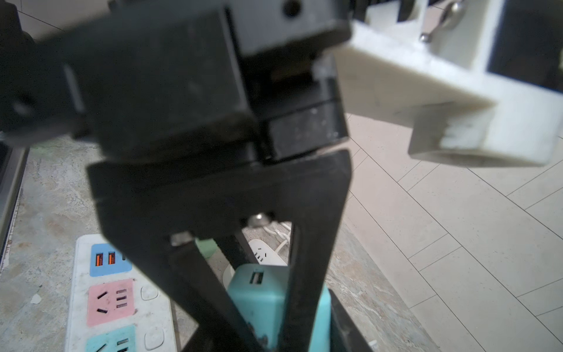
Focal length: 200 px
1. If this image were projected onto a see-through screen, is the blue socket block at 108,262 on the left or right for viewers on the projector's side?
left
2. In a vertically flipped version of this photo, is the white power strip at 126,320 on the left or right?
left
